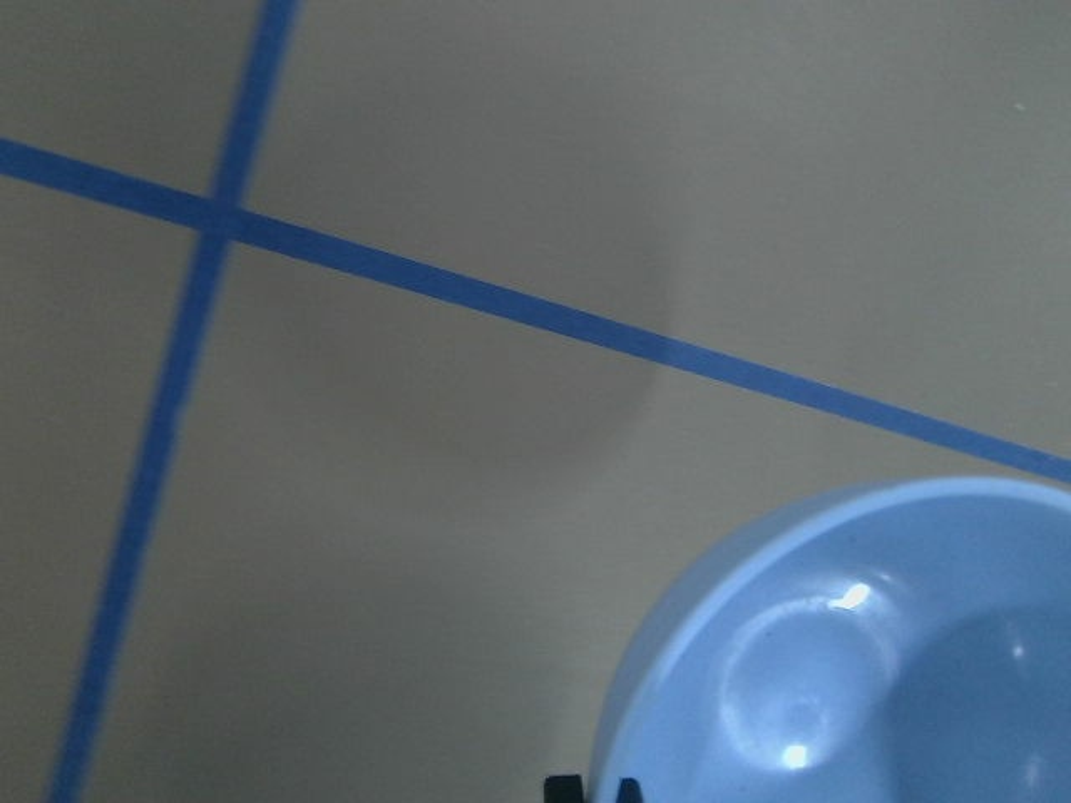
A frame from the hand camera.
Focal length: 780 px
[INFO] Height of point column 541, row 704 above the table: 0.000 metres
